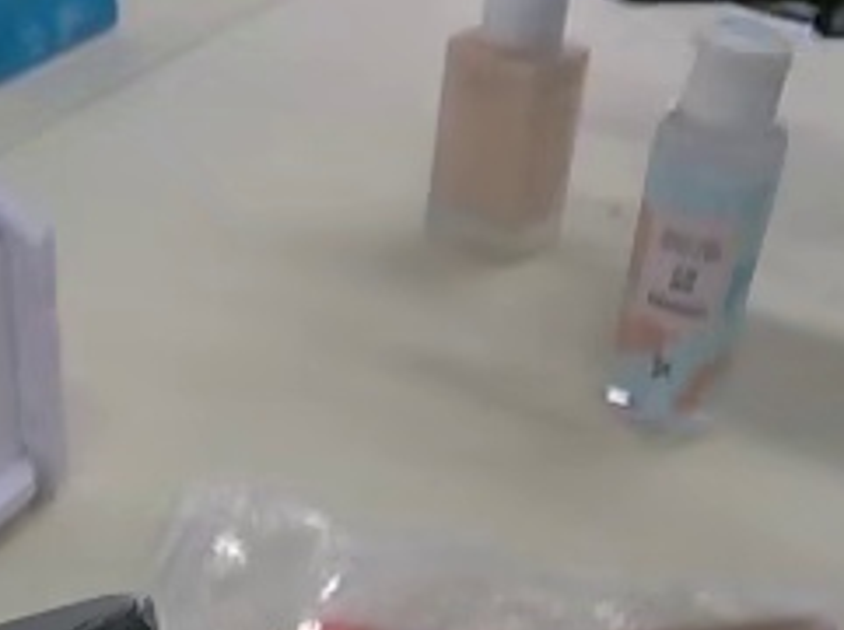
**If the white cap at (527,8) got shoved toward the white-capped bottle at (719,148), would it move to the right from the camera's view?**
yes

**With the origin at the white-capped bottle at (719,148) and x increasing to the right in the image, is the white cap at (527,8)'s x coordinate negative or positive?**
negative

